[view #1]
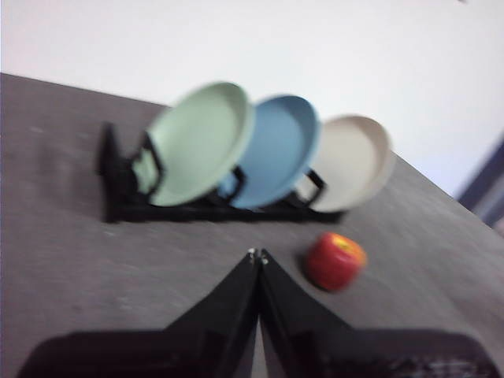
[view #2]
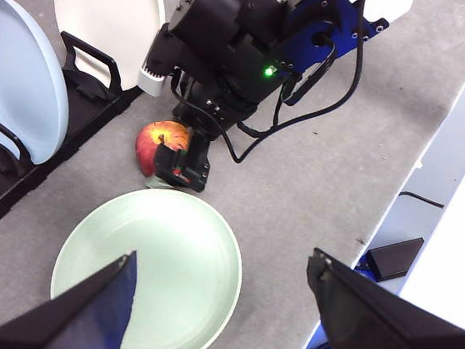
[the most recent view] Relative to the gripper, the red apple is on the left.
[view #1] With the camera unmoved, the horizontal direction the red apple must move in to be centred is left.
